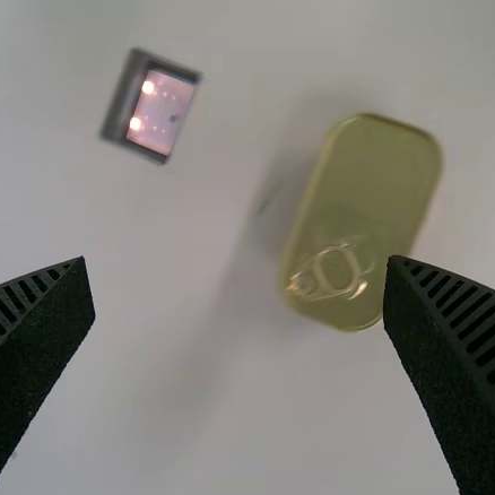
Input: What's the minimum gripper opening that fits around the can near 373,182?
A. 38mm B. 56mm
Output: B
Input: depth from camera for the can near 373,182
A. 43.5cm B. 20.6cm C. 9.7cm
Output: B
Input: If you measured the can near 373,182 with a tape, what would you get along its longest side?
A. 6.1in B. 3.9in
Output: B
